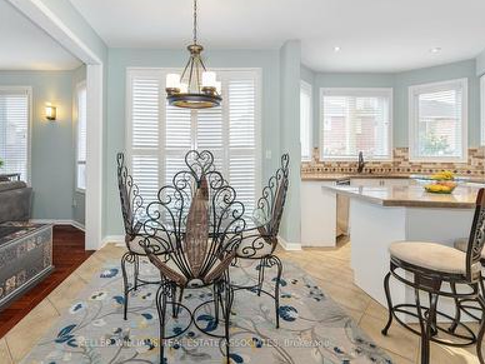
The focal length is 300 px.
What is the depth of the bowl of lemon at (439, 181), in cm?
246.7
